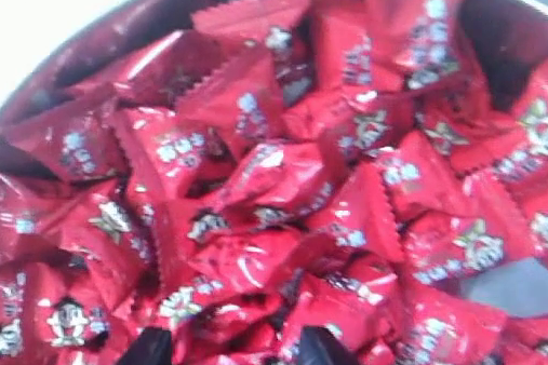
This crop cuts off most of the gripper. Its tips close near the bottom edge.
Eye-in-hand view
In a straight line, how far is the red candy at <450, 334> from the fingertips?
Approx. 72 mm
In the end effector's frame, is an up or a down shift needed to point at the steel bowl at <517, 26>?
Up
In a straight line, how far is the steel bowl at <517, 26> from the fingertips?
Approx. 108 mm
